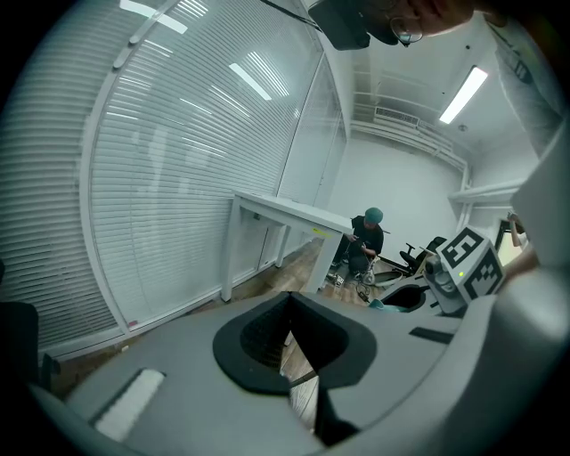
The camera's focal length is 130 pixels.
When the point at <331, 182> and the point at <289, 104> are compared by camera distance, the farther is the point at <331, 182>.
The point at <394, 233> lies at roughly eight feet from the camera.
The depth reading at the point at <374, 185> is nine feet.
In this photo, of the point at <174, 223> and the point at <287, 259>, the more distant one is the point at <287, 259>.
